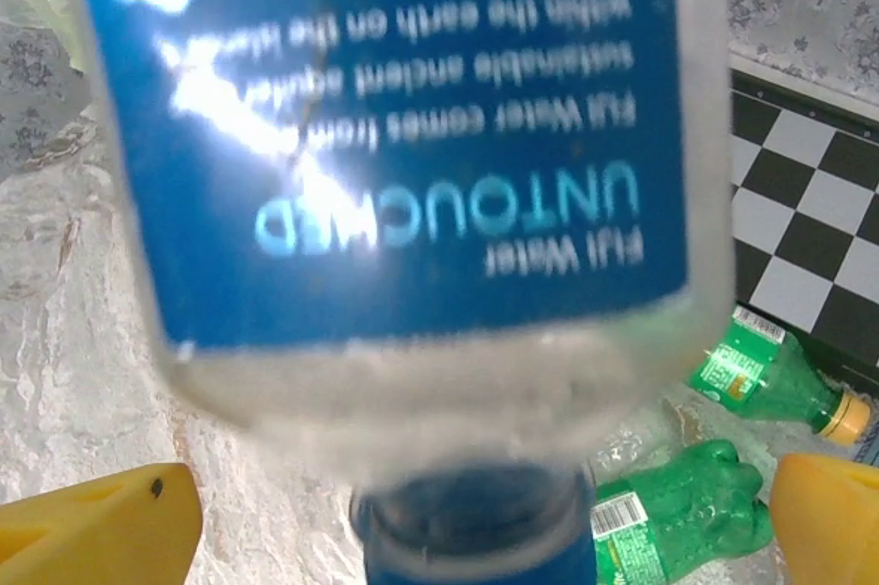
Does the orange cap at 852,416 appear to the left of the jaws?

no

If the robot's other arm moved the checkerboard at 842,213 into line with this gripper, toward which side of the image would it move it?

left

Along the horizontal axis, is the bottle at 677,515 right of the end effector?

yes

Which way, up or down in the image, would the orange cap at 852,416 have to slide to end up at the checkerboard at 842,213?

up

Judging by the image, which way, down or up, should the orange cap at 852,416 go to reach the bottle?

down

